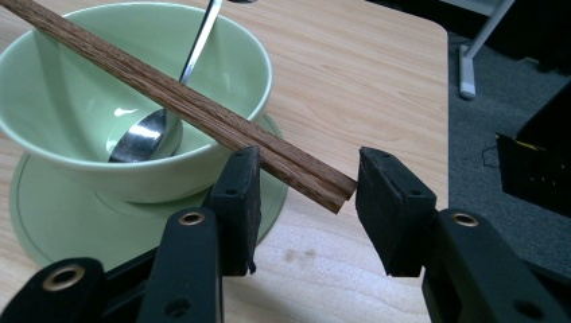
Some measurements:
the surface at [443, 61] depth estimate = 31.3 cm
more distant: the surface at [338, 164] or the surface at [498, 81] = the surface at [498, 81]
the surface at [265, 164]/the surface at [228, 28] closer to camera = the surface at [265, 164]
relative depth the surface at [383, 74] wrt the surface at [445, 160] = 5.8 cm
estimated 3D distance, the surface at [498, 81] to the surface at [228, 28] = 180.7 cm
the surface at [265, 164] → the surface at [445, 160] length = 17.9 cm
